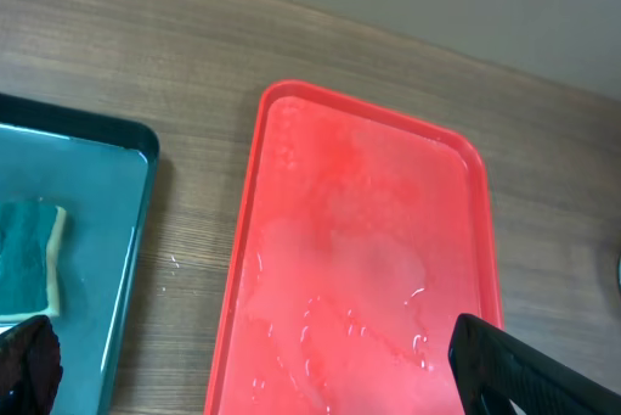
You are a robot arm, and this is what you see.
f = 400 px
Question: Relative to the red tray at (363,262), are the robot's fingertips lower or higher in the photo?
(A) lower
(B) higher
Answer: (A) lower

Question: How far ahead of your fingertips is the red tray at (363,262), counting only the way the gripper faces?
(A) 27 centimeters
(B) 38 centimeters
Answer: (A) 27 centimeters

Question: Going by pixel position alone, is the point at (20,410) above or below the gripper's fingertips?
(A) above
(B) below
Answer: (B) below

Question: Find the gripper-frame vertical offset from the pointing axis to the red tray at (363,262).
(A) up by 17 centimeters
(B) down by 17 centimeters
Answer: (B) down by 17 centimeters

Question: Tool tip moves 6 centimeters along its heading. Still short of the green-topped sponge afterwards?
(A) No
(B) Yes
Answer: (B) Yes

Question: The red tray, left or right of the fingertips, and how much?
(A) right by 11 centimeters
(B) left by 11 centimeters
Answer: (A) right by 11 centimeters

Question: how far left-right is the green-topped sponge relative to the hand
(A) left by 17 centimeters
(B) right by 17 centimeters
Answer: (A) left by 17 centimeters

